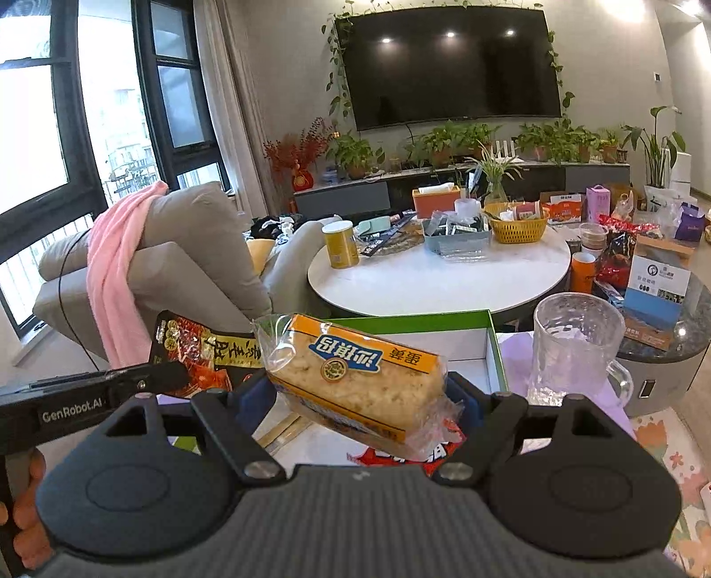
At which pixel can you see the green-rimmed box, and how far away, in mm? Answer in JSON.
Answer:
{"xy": [497, 351], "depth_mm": 283}

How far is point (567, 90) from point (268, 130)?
95.40 inches

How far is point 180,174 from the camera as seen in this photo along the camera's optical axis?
1.73 meters

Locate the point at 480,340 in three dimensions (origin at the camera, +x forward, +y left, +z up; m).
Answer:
(0.353, -0.137, -0.051)

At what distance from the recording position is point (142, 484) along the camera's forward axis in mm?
43

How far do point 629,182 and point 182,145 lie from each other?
10.944ft

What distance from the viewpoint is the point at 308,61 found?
2.03 meters

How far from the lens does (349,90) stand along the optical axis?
211.4 centimetres

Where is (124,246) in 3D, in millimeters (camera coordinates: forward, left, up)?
(458, 401, 84)

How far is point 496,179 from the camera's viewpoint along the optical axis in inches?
40.82

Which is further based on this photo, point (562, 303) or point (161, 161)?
point (161, 161)

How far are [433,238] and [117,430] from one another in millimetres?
851

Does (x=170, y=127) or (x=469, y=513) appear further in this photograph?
(x=170, y=127)

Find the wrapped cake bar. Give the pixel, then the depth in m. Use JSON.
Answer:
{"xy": [356, 378], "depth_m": 0.112}

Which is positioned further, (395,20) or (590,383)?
(395,20)

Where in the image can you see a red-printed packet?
(400, 458)

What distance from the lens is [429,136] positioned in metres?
2.13

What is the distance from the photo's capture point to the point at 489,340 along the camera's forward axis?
0.33 metres

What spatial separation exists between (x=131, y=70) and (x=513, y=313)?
2.18m

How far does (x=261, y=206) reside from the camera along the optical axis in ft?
7.52
